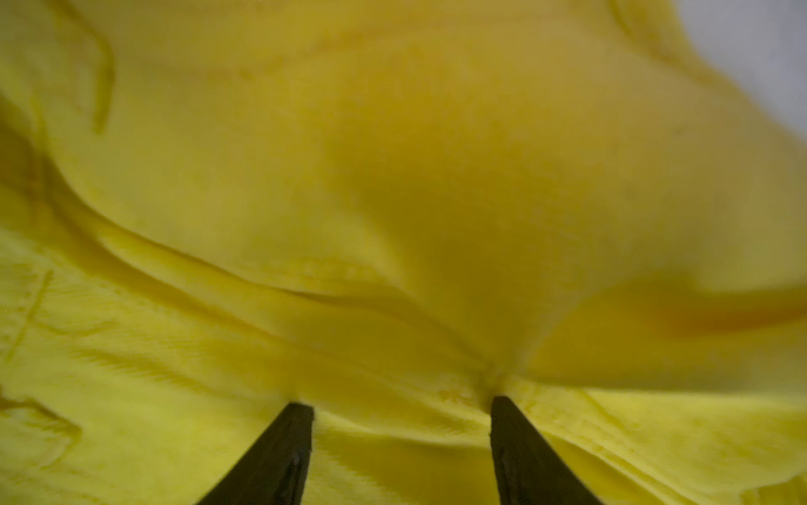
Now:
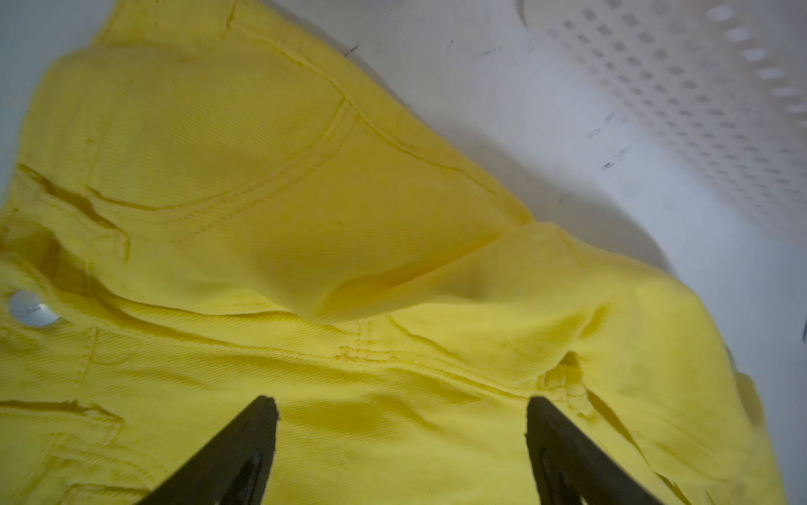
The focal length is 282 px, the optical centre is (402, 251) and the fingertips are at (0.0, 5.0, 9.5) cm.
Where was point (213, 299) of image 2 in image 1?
[274, 260]
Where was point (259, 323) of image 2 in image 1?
[341, 318]
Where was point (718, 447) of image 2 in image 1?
out of view
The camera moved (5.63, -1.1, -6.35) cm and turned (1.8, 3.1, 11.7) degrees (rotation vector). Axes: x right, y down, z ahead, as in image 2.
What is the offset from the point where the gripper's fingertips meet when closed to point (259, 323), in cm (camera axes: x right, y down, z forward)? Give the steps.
In image 1: (341, 318)
Lens distortion: small
Without the rotation = (341, 318) rotated by (-1.8, -3.1, -11.7) degrees = (340, 341)
Shift in x = 340 - 259 = 81 px
Pixels from centre = 340 - 402 = -62 px
Depth = (focal length * move right - pixels from centre * move ahead) / shift = (282 * 5.63 - (-62) * (-6.35)) / 81 = (1587.66 - 393.7) / 81 = 1193.96 / 81 = 14.7 cm
Right of the camera: about -7.4 cm
Down from the camera: about 3.6 cm
Offset = (right, down, depth) - fingertips = (-7.4, 3.6, 14.7) - (0.0, 5.0, 9.5) = (-7.4, -1.4, 5.2) cm
Between the fingers? no
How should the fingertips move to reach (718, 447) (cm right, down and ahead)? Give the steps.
In image 1: out of view, so can't triangulate
Depth: about 18.7 cm
Right of the camera: about 21.0 cm
Down from the camera: about 12.2 cm
Offset = (right, down, depth) - fingertips = (21.0, 12.2, 18.7) - (0.0, 5.0, 9.5) = (21.0, 7.2, 9.2) cm
Between the fingers? no
